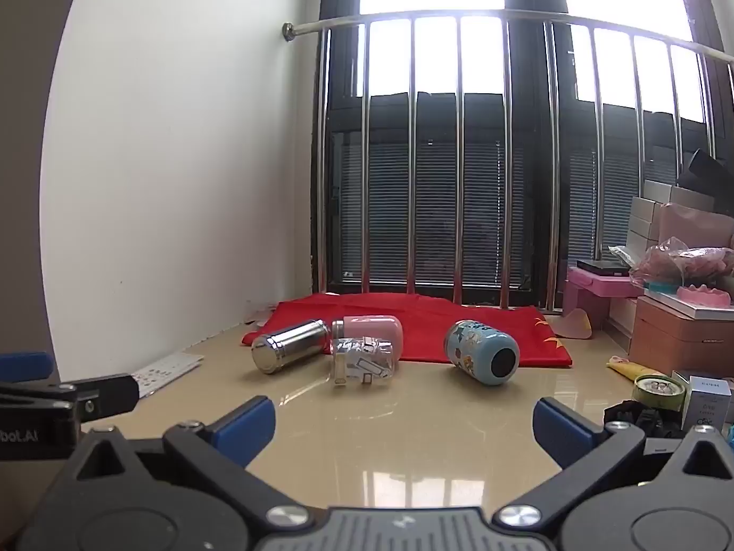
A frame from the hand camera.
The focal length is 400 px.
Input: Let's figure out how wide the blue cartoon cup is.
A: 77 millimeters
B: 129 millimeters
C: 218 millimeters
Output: A: 77 millimeters
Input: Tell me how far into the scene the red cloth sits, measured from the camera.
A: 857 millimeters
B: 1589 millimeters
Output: A: 857 millimeters
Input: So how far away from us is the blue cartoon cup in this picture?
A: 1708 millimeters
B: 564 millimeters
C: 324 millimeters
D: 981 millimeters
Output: B: 564 millimeters
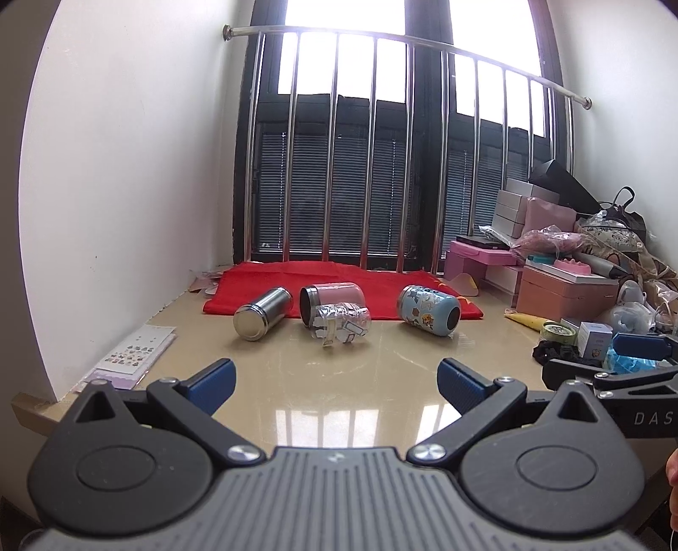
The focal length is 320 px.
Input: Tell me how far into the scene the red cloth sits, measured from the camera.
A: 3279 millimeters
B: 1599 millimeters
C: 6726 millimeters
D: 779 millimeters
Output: D: 779 millimeters
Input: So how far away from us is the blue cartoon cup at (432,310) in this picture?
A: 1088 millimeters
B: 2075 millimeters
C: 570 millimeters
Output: C: 570 millimeters
